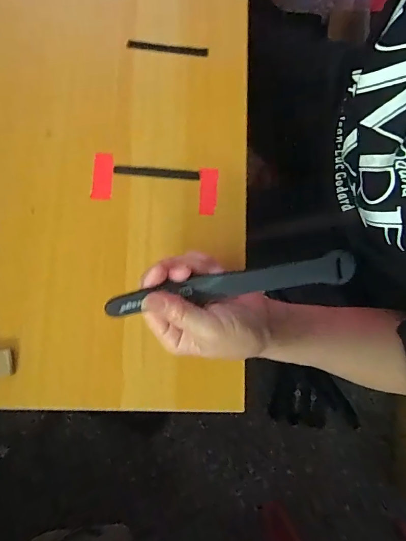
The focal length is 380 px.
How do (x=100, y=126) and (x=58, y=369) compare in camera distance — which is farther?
(x=100, y=126)

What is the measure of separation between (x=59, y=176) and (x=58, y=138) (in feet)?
0.135

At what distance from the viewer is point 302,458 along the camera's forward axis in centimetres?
86.3

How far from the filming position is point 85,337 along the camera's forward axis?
353 millimetres

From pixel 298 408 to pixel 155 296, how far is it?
754 mm

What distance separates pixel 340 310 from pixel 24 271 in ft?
1.040

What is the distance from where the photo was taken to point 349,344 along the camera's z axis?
36.4 cm

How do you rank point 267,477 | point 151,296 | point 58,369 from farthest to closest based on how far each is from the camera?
point 267,477 > point 58,369 > point 151,296

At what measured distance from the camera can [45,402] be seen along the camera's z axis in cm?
32.9

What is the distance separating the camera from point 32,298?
1.187 feet

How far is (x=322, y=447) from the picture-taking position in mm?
875

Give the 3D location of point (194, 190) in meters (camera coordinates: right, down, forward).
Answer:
(-0.008, -0.078, 0.378)

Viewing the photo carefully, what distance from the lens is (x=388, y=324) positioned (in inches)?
15.34

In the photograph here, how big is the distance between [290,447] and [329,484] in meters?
0.107

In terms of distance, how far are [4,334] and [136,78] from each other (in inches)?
11.40

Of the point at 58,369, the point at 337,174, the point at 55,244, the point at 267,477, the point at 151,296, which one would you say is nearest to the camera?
the point at 151,296

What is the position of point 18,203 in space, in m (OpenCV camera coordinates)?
(-0.181, -0.066, 0.377)

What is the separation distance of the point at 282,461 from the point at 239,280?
71.3 centimetres

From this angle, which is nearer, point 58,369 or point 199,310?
point 199,310

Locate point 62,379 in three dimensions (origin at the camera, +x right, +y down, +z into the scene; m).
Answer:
(-0.122, 0.095, 0.335)

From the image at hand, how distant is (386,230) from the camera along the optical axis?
0.341m

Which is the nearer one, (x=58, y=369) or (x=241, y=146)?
(x=58, y=369)

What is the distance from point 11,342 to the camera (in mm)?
344
